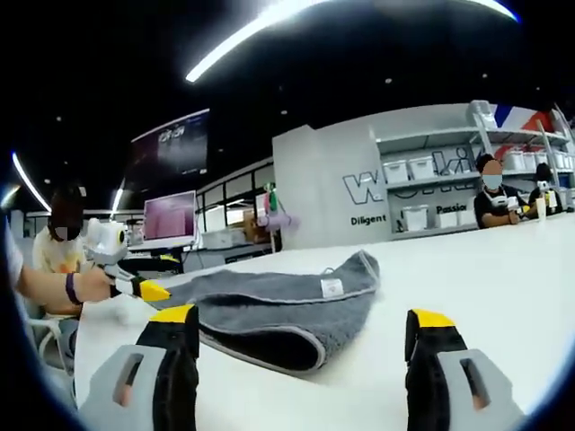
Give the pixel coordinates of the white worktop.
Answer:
[467,270]

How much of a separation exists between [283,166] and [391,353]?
3.149m

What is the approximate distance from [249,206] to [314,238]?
2.080m

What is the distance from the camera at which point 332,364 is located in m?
0.137

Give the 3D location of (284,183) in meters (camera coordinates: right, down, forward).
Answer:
(-0.236, -0.682, 3.057)

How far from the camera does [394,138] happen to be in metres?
1.884

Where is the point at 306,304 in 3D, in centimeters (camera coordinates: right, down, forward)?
(1.1, 11.3, 25.5)

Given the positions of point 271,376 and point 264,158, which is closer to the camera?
point 271,376

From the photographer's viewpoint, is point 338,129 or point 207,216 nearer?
point 338,129

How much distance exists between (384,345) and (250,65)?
247.6 cm

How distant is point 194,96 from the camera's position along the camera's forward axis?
1.799m

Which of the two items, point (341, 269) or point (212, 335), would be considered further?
point (341, 269)

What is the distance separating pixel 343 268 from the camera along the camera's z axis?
0.373 meters

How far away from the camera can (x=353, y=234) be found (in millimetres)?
2765

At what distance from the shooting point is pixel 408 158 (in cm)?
228.4

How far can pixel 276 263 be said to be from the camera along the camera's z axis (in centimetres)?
78.9

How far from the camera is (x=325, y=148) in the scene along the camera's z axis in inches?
114.79

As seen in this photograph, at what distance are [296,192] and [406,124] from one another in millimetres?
2098
